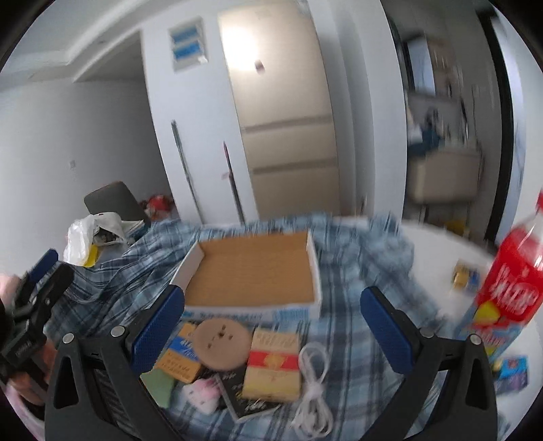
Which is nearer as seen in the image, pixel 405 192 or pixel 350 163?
pixel 405 192

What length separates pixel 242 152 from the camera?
1.614m

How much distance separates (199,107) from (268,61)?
0.841m

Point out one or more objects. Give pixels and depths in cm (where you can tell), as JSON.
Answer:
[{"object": "round brown disc", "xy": [221, 342], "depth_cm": 22.9}, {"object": "white cable", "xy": [313, 389]}, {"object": "red soda bottle", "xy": [515, 281]}]

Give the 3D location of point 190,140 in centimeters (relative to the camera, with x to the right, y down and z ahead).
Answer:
(-69.2, -74.4, 159.7)

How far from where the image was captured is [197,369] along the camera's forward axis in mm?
200

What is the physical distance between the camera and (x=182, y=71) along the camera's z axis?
1.285 m

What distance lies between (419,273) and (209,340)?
1.158 feet

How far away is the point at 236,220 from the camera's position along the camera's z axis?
6.370ft

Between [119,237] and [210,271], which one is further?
[119,237]

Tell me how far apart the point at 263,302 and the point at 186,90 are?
1.791m

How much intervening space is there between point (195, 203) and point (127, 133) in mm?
2028

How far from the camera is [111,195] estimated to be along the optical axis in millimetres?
917

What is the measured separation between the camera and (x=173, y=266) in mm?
440

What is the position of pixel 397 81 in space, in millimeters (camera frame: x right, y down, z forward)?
(760, -870, 853)

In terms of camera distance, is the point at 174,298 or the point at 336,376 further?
the point at 336,376

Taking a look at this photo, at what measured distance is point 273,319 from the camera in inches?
10.52

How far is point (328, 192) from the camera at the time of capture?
1.192 meters
